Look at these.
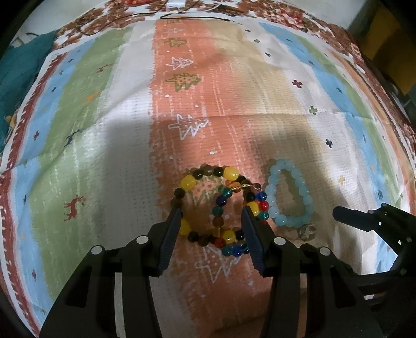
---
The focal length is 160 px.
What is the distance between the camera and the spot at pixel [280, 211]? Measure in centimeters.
around 14.4 centimeters

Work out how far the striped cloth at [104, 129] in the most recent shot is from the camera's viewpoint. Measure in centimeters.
around 14.2 centimeters

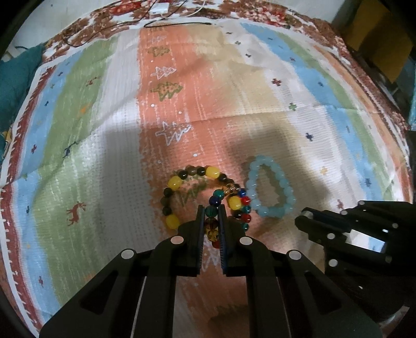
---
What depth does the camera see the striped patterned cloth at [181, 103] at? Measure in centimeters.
around 19.5 centimeters

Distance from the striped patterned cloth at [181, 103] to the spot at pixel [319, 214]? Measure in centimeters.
around 20.7 centimeters

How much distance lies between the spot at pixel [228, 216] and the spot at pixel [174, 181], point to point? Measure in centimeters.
around 6.3 centimeters

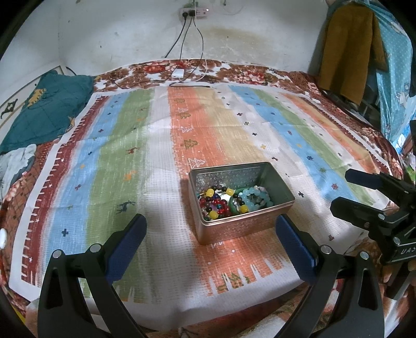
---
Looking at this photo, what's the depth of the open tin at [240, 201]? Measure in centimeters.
around 27.1 centimeters

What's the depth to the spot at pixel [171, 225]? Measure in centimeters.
around 22.9 centimeters

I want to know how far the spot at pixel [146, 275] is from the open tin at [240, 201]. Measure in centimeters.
around 19.3 centimeters

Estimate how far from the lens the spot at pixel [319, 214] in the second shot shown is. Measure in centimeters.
around 12.9 centimeters

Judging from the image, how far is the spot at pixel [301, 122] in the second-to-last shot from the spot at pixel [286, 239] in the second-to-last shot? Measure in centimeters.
around 17.5 centimeters

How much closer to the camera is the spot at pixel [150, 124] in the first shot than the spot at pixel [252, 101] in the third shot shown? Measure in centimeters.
47.3 centimeters

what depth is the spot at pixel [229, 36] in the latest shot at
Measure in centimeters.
around 81.2 centimeters

